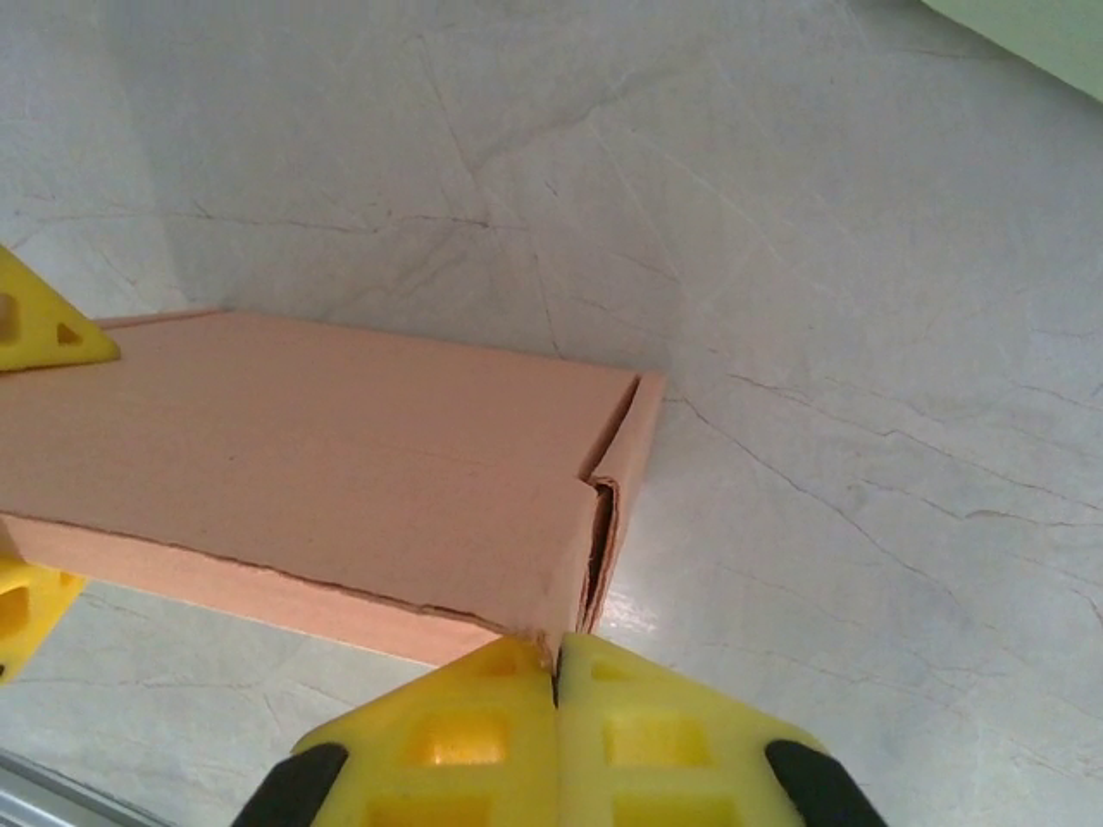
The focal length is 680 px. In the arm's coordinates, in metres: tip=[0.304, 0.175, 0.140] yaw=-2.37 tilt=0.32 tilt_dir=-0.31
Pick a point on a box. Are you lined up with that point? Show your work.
Box: at (411, 498)
Where the gripper would land: (561, 644)
Gap right in the image ~ -0.025 m
Gap up in the image ~ 0.020 m
Image right, in the arm's axes = (cos(yaw), sin(yaw)) = (cos(-2.37), sin(-2.37)) = (-0.717, -0.697)
Image up, in the arm's axes = (-sin(yaw), cos(yaw)) = (0.697, -0.717)
Move = gap right * image right + gap up * image up = -0.025 * (-0.717, -0.697) + 0.020 * (0.697, -0.717) = (0.032, 0.003) m
Target = tip + move = (0.304, 0.175) + (0.032, 0.003) = (0.336, 0.178) m
Length of the move = sqrt(0.032**2 + 0.003**2) = 0.032 m
Lined up (within 0.02 m)? 0.032 >= 0.02, so no
